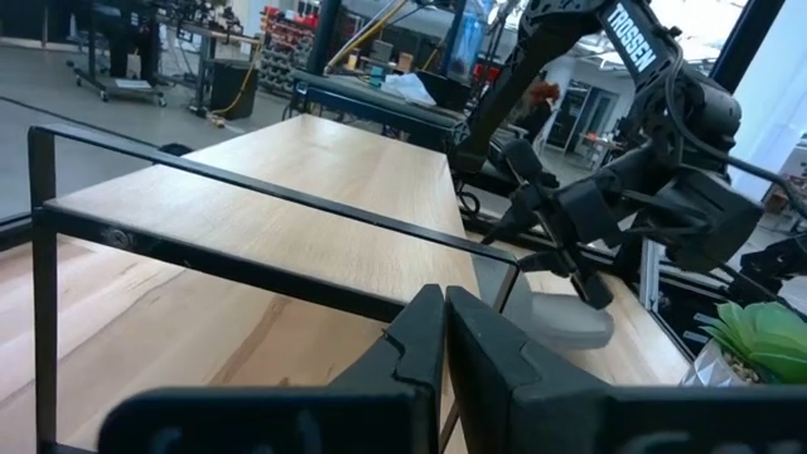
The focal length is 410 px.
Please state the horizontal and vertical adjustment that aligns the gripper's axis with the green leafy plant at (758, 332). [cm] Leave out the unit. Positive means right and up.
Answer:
23.1, -10.5
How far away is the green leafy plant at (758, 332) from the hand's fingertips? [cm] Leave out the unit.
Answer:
29.1
